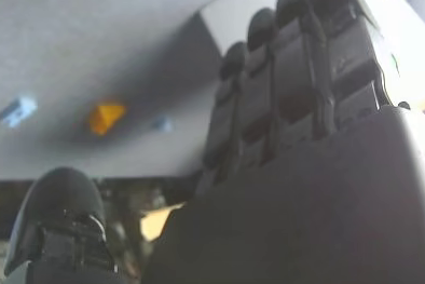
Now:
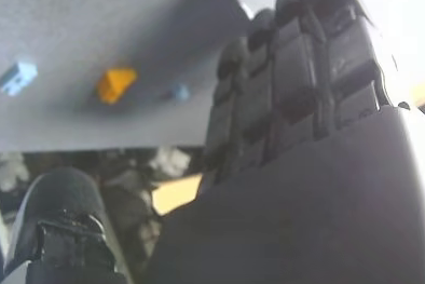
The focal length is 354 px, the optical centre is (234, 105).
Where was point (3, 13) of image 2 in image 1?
[14, 56]
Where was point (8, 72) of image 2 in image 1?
[9, 107]
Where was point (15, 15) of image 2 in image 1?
[24, 58]
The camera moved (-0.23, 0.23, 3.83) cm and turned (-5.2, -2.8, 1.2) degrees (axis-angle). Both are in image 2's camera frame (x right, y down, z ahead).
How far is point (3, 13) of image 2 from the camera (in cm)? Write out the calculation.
In image 1: (14, 56)
Lens distortion: small
Without the rotation = (14, 56) rotated by (5.2, 2.8, -1.2) degrees = (33, 29)
Shift in x = 33 - 3 = 30 px
Pixels from centre = 33 - 234 = -201 px
Depth = (focal length × move right - pixels from centre × move ahead) / shift = (354 × (-0.23) - (-201) × 3.83) / 30 = (-81.42 - (-769.83)) / 30 = 688.41 / 30 = 22.9 cm
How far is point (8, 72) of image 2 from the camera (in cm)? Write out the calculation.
In image 1: (9, 107)
Lens distortion: small
Without the rotation = (9, 107) rotated by (5.2, 2.8, -1.2) degrees = (32, 80)
Shift in x = 32 - 8 = 24 px
Pixels from centre = 32 - 234 = -202 px
Depth = (focal length × move right - pixels from centre × move ahead) / shift = (354 × (-0.23) - (-202) × 3.83) / 24 = (-81.42 - (-773.66)) / 24 = 692.24 / 24 = 28.8 cm
